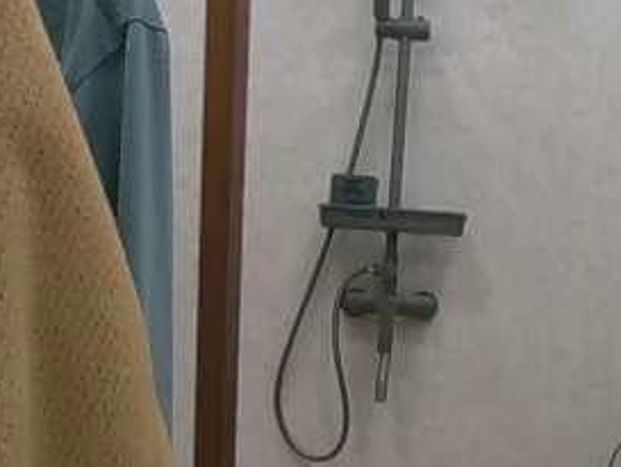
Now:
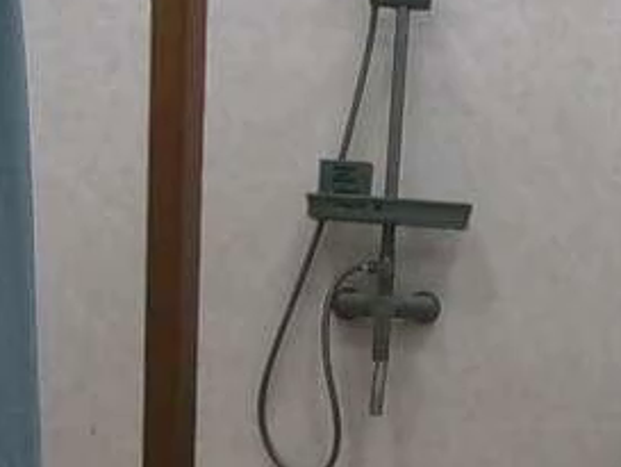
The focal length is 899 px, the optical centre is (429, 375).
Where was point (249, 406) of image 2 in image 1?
[266, 394]
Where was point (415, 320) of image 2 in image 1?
[415, 317]
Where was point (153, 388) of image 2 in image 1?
[204, 370]
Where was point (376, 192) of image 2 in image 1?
[381, 203]
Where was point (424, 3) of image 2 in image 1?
[423, 35]
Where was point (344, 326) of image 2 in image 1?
[352, 323]
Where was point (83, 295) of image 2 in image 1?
hidden
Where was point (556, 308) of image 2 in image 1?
[541, 307]
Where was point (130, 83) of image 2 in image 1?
hidden
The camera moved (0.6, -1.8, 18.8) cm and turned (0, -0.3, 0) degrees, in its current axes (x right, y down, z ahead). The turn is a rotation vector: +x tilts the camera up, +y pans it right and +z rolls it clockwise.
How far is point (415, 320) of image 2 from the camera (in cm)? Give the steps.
Match in image 1: (415, 317)
Lens distortion: small
With the camera's turn undone = (415, 317) rotated by (0, 0.3, 0) degrees = (420, 317)
Shift in x = 420 − 415 = 5 px, too small to triangulate
Depth by eye ≈ 161.0 cm
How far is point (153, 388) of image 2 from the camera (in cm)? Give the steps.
Match in image 1: (204, 370)
Lens distortion: small
With the camera's turn undone = (204, 370) rotated by (0, 0.3, 0) degrees = (209, 370)
Shift in x = 209 − 153 = 56 px
Pixels from centre = 209 − 429 = -220 px
Depth = (focal length × move right − pixels from centre × move ahead) ÷ shift = (899 × 0.6 − (-220) × 18.8) ÷ 56 = (539.4 − (-4136)) ÷ 56 = 4675.4 ÷ 56 = 83.5 cm
